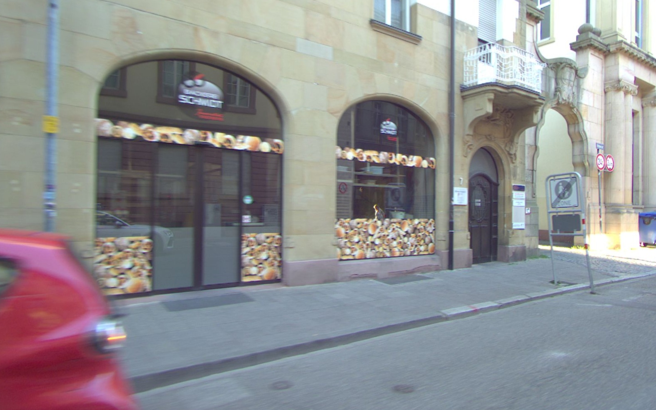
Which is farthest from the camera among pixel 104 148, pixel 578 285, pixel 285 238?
pixel 104 148

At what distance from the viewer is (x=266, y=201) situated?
19.6m

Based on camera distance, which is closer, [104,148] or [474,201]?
[474,201]

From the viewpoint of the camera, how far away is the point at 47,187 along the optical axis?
513 cm

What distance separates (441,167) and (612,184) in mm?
9505

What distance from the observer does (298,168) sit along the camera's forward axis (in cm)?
744

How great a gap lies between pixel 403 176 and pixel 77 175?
8.05m

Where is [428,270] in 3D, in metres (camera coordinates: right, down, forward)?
(2.25, 1.40, 9.18)

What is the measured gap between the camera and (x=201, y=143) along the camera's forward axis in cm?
674

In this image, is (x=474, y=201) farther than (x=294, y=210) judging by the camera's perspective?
Yes

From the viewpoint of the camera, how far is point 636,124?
57.2ft

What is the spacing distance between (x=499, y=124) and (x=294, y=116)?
6371 mm

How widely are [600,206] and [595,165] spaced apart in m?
1.67

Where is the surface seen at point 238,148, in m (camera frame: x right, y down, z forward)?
(-1.54, -0.93, 7.06)

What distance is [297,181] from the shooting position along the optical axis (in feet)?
24.3

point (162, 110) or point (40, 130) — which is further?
point (162, 110)

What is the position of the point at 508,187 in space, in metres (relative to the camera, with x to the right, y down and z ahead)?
(4.97, -0.47, 11.26)

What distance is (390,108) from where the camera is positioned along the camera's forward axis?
33.5 feet

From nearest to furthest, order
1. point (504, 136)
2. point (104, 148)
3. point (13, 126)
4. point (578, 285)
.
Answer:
point (13, 126), point (578, 285), point (504, 136), point (104, 148)

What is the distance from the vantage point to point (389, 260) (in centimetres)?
878

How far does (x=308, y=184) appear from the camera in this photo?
24.9 feet

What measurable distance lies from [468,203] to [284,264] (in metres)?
5.78

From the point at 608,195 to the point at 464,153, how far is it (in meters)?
8.65
